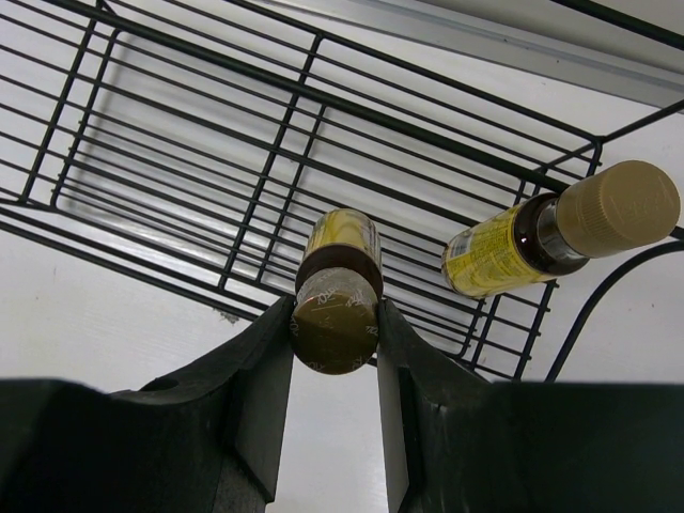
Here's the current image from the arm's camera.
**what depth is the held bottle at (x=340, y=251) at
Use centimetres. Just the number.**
17.1

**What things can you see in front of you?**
Two bottles, a wire rack and gripper fingers.

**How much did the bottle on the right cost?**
I can't tell from the photo.

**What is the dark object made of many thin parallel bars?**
It is a black wire rack.

